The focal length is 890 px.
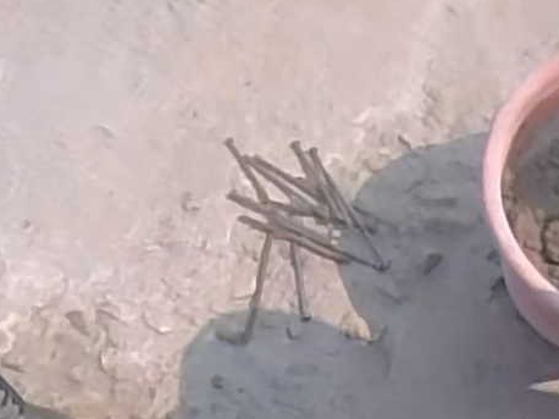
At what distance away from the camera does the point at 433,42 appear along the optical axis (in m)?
0.86

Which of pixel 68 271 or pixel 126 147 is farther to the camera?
pixel 126 147

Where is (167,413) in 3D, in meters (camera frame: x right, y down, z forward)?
(-0.084, 0.154, 0.677)

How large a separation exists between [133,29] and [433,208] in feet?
1.20

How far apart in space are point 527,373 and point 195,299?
0.27 m

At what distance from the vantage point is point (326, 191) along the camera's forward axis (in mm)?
772

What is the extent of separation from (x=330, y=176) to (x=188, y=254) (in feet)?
0.46

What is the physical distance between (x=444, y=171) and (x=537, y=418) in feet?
0.78

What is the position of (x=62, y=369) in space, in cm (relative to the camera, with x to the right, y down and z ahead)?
(-16.6, 12.3, 69.9)

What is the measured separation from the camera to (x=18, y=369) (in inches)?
27.40

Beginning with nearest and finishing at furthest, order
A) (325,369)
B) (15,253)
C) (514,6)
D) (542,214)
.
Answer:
1. (542,214)
2. (325,369)
3. (15,253)
4. (514,6)

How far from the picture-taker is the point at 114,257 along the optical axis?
0.76 m

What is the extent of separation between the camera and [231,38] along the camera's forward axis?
0.88 metres

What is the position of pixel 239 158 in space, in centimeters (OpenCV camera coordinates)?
(-3.5, -4.5, 80.0)

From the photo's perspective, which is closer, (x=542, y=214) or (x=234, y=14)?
(x=542, y=214)

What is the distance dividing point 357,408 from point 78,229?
0.28m

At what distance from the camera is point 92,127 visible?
0.84m

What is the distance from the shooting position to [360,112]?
0.82 m

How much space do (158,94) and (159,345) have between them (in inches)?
10.36

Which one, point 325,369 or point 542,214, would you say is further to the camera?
point 325,369

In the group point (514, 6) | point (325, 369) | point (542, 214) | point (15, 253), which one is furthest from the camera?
point (514, 6)

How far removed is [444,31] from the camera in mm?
867

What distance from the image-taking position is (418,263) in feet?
2.37
